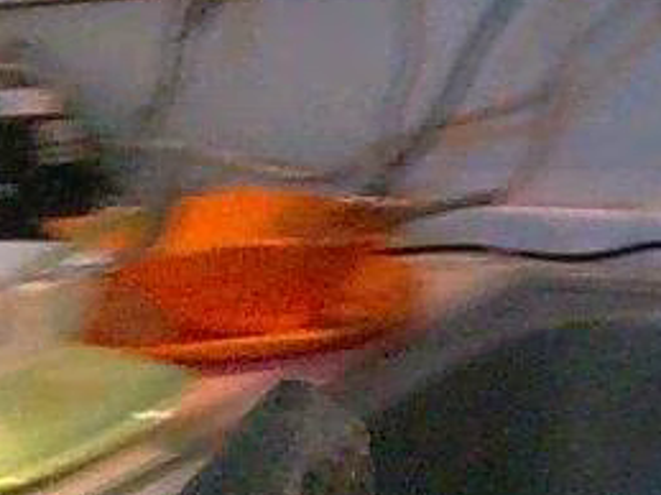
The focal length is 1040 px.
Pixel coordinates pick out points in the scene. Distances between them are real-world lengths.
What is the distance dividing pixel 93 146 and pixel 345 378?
471 mm

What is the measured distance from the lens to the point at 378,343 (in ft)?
1.771

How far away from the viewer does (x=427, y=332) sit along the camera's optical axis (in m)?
0.556

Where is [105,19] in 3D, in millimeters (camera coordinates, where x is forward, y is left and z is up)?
(886, 178, 182)

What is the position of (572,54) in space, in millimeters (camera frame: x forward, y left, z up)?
(652, -154, 121)

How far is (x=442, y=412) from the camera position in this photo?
1.624ft

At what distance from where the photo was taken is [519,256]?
0.699m

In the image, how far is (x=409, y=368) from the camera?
502 millimetres

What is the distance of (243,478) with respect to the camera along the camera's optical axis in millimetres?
84

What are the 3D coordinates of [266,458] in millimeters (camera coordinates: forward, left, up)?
(87, 5, -18)

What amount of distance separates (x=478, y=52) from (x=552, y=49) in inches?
2.06

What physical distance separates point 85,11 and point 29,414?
1.785 ft

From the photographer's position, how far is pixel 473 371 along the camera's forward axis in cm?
52.1

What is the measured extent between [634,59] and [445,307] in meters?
0.198

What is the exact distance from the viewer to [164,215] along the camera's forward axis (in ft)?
2.103

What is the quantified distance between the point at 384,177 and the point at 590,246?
0.160 metres

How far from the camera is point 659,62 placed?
625mm

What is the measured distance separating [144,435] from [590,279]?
31.7 centimetres
